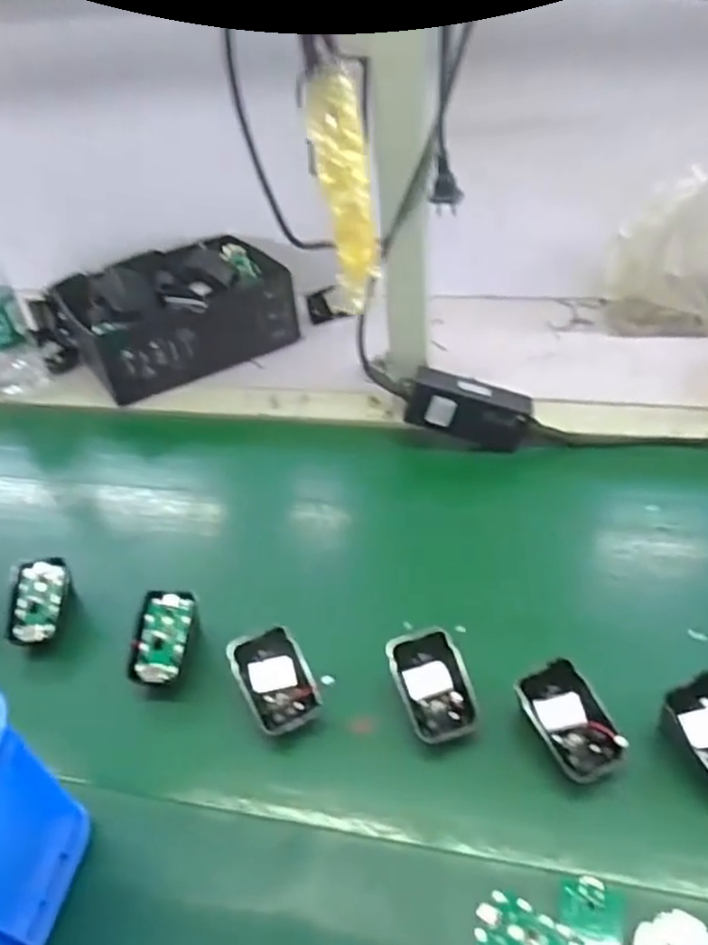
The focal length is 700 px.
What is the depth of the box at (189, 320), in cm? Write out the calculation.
Edge pixels: (77, 352), (291, 273)
Physical size ~ 27.1 cm
Size in the image = sqrt((291 - 77)**2 + (352 - 273)**2) = 228 px
Depth = focal length * physical size / size in the image = 700 * 27.1 / 228 = 83.2 cm
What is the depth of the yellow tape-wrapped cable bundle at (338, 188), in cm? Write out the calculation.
Edge pixels: (323, 64), (366, 302)
Physical size ~ 7.7 cm
Size in the image = sqrt((366 - 323)**2 + (302 - 64)**2) = 242 px
Depth = focal length * physical size / size in the image = 700 * 7.7 / 242 = 22.3 cm
